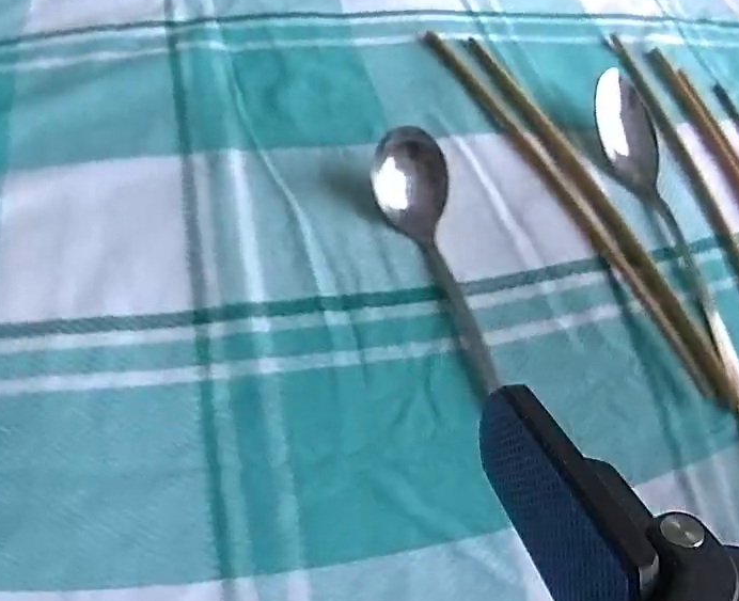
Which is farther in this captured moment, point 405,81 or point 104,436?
point 405,81

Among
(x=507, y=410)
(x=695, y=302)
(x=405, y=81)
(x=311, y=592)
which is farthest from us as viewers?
(x=405, y=81)

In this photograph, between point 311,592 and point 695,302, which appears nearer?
point 311,592

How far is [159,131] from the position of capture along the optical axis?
0.276 meters

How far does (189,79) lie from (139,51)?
35 mm

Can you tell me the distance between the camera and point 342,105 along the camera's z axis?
0.305 meters

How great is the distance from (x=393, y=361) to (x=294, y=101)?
13.5cm

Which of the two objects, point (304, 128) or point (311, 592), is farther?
point (304, 128)

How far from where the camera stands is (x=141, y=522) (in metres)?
0.196

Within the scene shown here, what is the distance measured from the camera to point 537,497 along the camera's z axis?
0.099 m

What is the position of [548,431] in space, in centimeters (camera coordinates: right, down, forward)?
(2.9, 2.1, 10.2)

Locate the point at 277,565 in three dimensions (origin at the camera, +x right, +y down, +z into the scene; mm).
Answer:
(-26, 85, 199)

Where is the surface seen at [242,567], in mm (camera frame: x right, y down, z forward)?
(-36, 86, 197)

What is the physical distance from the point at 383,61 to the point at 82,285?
0.628ft

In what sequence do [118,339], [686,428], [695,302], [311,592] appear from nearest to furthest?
[311,592]
[118,339]
[686,428]
[695,302]

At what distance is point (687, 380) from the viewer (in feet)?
0.866

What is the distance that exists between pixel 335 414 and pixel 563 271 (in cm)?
11.9

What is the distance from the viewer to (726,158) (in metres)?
0.341

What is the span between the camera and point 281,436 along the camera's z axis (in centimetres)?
22.1

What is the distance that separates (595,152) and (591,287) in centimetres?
8.6

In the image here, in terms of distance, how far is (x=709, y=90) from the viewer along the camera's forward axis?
37.9 centimetres

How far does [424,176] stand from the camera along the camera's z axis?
0.273 meters

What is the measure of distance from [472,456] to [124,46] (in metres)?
0.253
